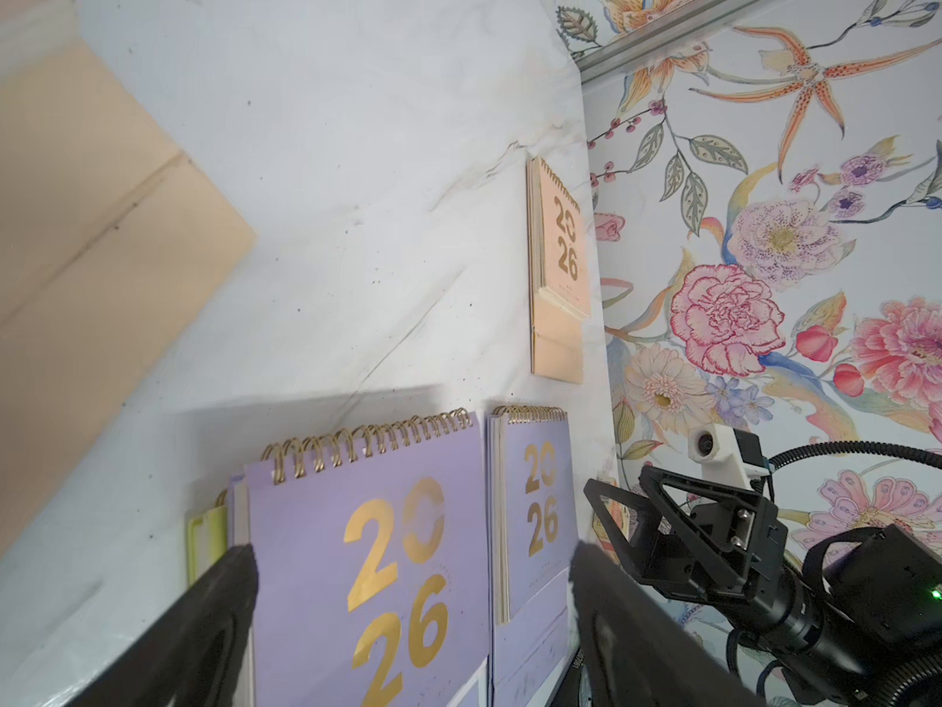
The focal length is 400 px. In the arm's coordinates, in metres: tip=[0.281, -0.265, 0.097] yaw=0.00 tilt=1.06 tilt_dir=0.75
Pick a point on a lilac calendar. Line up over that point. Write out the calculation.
Lilac calendar: pixel (364, 528)
Where the gripper would land: (278, 529)
Error right in the picture: about 0.040 m
Error up in the picture: about -0.008 m
Picture right, in the arm's axes = (cos(yaw), sin(yaw)) = (cos(0.00), sin(0.00)) = (1.000, 0.000)
Picture up, in the arm's axes = (-sin(yaw), cos(yaw)) = (0.000, 1.000)
Move = error right * picture right + error up * picture up = 0.040 * (1.000, 0.000) + (-0.008) * (0.000, 1.000) = (0.040, -0.008) m
Target = tip + move = (0.281, -0.265) + (0.040, -0.008) = (0.321, -0.273) m
Length of the move = sqrt(0.040^2 + (-0.008)^2) = 0.041 m
Lined up to begin with (within 0.02 m)? 0.041 >= 0.02, so no
